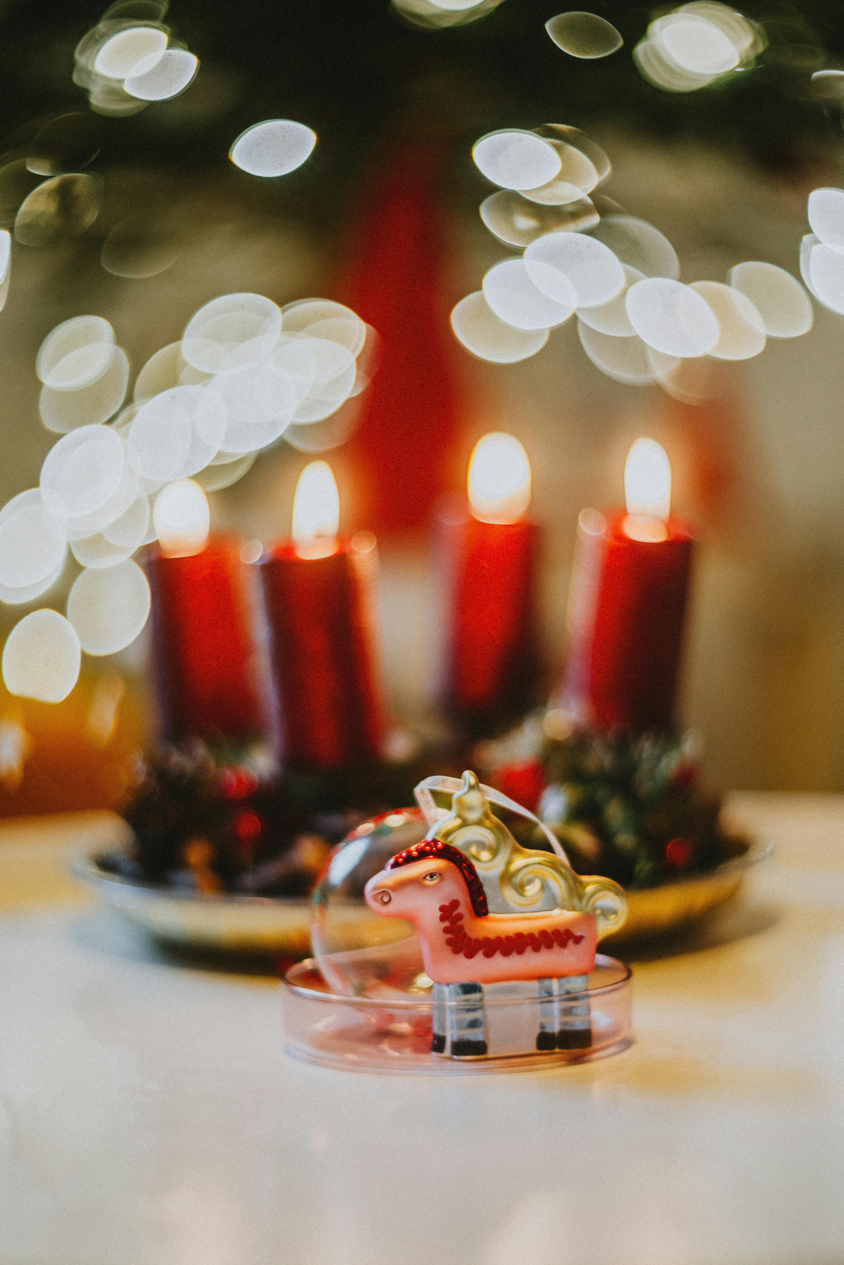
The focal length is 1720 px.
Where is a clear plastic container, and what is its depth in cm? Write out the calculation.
Pixel: (411, 1015)
Endpoints: (285, 1010), (629, 1022)
Apparent span = √((629 − 285)² + (1022 − 1010)²) = 344 px
Real span ≈ 10.8 cm
Depth = focal length × real span / apparent span = 1720 × 10.8 / 344 = 54.0 cm
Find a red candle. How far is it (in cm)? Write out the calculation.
Pixel: (322, 634)
Endpoints: (314, 462), (329, 768)
Apparent span = √((329 − 314)² + (768 − 462)²) = 306 px
Real span ≈ 11.7 cm
Depth = focal length × real span / apparent span = 1720 × 11.7 / 306 = 65.8 cm
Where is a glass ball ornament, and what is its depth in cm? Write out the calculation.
Pixel: (361, 929)
Endpoints: (363, 995), (373, 817)
Apparent span = √((373 − 363)² + (995 − 817)²) = 178 px
Real span ≈ 5.7 cm
Depth = focal length × real span / apparent span = 1720 × 5.7 / 178 = 55.1 cm
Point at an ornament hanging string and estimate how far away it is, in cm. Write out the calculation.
Pixel: (490, 794)
Endpoints: (415, 787), (567, 856)
Apparent span = √((567 − 415)² + (856 − 787)²) = 167 px
Real span ≈ 5.3 cm
Depth = focal length × real span / apparent span = 1720 × 5.3 / 167 = 54.6 cm
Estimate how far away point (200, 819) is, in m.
0.65
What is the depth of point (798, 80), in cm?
68.4
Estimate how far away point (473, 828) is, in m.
0.54
